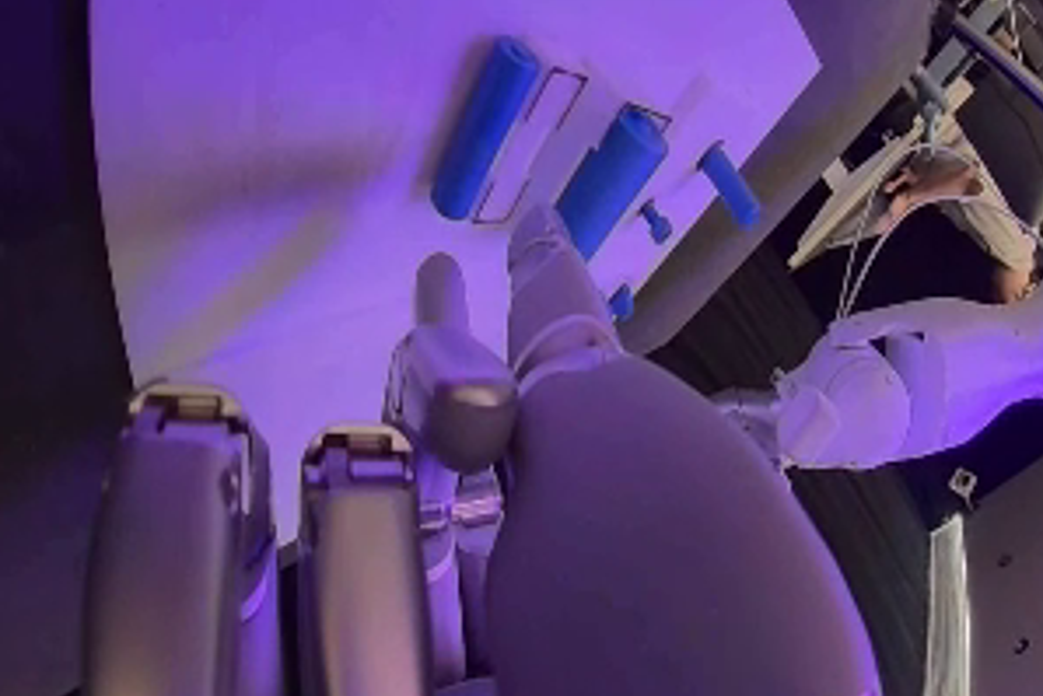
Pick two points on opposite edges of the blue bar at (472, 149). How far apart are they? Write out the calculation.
True span ≈ 5.1 cm
Edges: (441, 214), (523, 44)
Span in the image = √((523 − 441)² + (214 − 44)²) = 189 px
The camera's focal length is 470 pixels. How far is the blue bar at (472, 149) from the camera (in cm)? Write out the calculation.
Distance = focal length × true span ÷ span in the image = 470 × 5.1 ÷ 189 = 12.7 cm
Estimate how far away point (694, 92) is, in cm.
20.8
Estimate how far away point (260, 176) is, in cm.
10.4
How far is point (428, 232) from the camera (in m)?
0.171
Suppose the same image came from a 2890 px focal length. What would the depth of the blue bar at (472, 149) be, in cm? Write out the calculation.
Distance = focal length × true span ÷ span in the image = 2890 × 5.1 ÷ 189 = 78.0 cm
